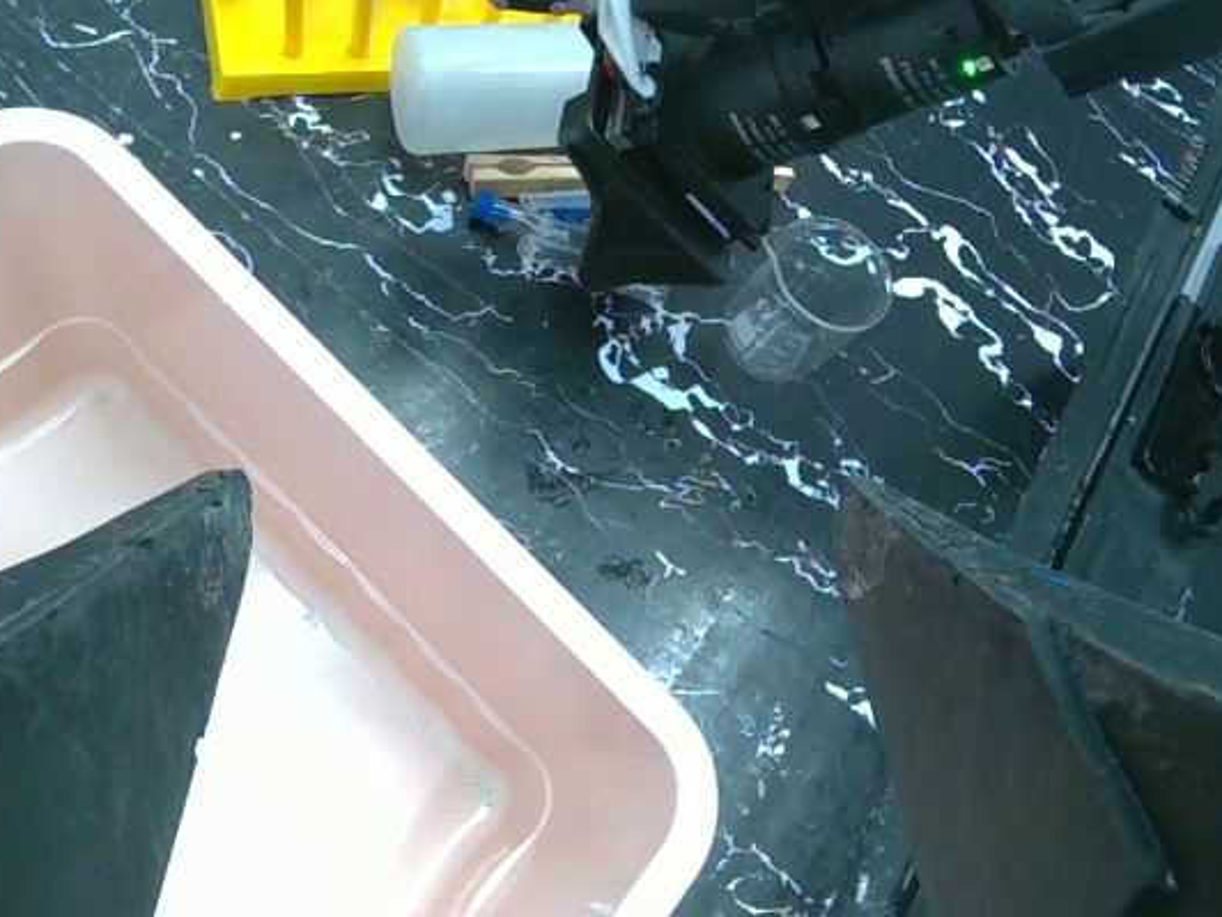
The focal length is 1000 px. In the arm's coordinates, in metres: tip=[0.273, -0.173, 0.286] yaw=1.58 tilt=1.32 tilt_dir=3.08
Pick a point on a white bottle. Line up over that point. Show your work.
White bottle: pixel (488, 79)
Where the gripper would land: (363, 701)
Error right in the image ~ 0.028 m
Error up in the image ~ 0.265 m
Image right, in the arm's axes = (cos(yaw), sin(yaw)) = (cos(1.58), sin(1.58)) = (-0.009, 1.000)
Image up, in the arm's axes = (-sin(yaw), cos(yaw)) = (-1.000, -0.009)
Move = error right * image right + error up * image up = 0.028 * (-0.009, 1.000) + 0.265 * (-1.000, -0.009) = (-0.265, 0.026) m
Target = tip + move = (0.273, -0.173) + (-0.265, 0.026) = (0.008, -0.147) m
Distance to move = sqrt((-0.265)**2 + 0.026**2) = 0.266 m
Lined up already (within 0.02 m)? 0.266 >= 0.02, so no
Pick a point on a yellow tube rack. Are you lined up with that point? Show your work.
Yellow tube rack: pixel (304, 10)
Where the gripper would land: (363, 701)
Error right in the image ~ -0.057 m
Error up in the image ~ 0.322 m
Image right, in the arm's axes = (cos(yaw), sin(yaw)) = (cos(1.58), sin(1.58)) = (-0.009, 1.000)
Image up, in the arm's axes = (-sin(yaw), cos(yaw)) = (-1.000, -0.009)
Move = error right * image right + error up * image up = -0.057 * (-0.009, 1.000) + 0.322 * (-1.000, -0.009) = (-0.321, -0.060) m
Target = tip + move = (0.273, -0.173) + (-0.321, -0.060) = (-0.048, -0.233) m
Distance to move = sqrt((-0.321)**2 + (-0.060)**2) = 0.327 m
Lined up (within 0.02 m)? 0.327 >= 0.02, so no
